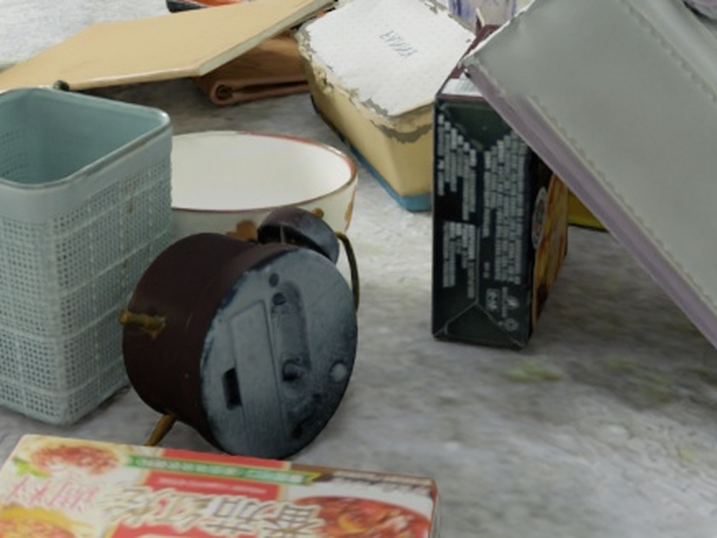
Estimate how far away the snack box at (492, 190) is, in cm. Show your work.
Edges: (458, 65), (451, 342)
Actual size ≈ 12.5 cm
Size in the image = sqrt((458 - 451)^2 + (342 - 65)^2) = 277 px
Focal length ≈ 1510 px
Distance from the camera = focal length * actual size / size in the image = 1510 * 12.5 / 277 = 68.1 cm
